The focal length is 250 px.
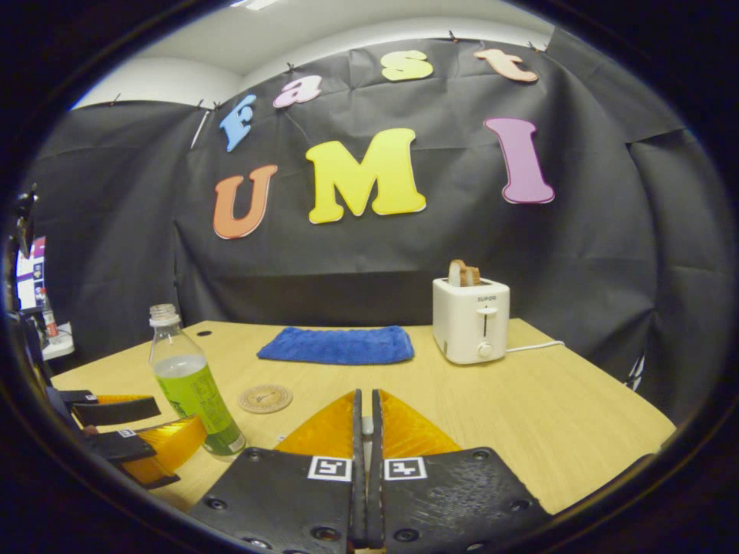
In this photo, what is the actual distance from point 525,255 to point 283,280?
2.382 ft

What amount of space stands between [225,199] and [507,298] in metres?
1.026

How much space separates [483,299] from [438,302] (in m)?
0.152

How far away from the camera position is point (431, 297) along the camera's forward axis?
65.5 centimetres

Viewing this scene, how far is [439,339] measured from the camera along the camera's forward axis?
0.513m

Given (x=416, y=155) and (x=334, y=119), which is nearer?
(x=416, y=155)

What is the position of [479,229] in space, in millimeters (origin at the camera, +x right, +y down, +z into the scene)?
(290, -143, 589)

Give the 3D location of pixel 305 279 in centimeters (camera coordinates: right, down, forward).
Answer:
(-19.7, 0.9, 73.5)

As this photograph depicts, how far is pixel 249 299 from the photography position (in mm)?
803

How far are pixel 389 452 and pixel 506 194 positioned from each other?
664 millimetres

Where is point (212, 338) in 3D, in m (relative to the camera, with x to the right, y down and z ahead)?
(-0.480, 0.208, 0.613)

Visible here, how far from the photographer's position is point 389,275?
67.2 cm

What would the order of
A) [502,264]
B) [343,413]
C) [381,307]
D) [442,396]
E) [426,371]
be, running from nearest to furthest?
1. [343,413]
2. [442,396]
3. [426,371]
4. [502,264]
5. [381,307]

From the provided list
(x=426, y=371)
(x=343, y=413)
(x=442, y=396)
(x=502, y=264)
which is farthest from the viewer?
(x=502, y=264)

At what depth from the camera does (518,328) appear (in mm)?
556

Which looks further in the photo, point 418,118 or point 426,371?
point 418,118

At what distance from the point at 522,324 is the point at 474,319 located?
1.005ft

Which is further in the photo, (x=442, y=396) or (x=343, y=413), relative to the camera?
(x=442, y=396)

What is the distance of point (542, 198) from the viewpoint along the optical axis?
0.497 meters

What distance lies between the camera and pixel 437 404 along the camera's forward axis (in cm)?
30.3

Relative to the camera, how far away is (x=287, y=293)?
2.481ft

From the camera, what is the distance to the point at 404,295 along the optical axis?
0.671 m

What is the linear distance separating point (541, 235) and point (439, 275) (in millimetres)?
318
